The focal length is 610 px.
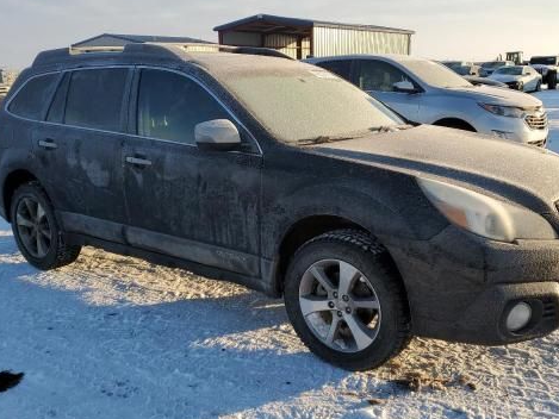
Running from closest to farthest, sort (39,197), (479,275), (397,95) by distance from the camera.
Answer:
(479,275) < (39,197) < (397,95)

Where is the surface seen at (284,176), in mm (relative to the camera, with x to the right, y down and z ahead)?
(27, -184, 3414)

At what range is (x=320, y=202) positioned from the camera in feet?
10.6

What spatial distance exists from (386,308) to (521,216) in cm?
80

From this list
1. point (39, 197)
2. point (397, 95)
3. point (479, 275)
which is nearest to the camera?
point (479, 275)

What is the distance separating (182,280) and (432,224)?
95.0 inches

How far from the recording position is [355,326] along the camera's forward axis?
10.5 ft

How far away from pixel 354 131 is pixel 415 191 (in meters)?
1.12

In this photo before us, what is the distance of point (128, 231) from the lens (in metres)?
4.31

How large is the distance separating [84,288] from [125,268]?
52cm

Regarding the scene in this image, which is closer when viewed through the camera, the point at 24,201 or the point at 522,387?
the point at 522,387

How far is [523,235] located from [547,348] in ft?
3.12

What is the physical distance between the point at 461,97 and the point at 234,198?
5.66 m

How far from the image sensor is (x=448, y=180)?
9.99 ft

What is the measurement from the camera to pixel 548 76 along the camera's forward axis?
3467 cm

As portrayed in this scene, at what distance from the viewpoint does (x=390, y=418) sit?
9.28 feet

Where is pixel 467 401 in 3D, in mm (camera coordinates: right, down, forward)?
(924, 944, 2953)

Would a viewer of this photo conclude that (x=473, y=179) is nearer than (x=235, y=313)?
Yes

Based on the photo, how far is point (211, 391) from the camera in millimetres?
3104

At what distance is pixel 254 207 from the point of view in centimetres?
356

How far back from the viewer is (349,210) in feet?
10.3

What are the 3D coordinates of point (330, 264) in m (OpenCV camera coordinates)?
(0.28, 0.30, 3.28)

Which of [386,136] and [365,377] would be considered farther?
[386,136]
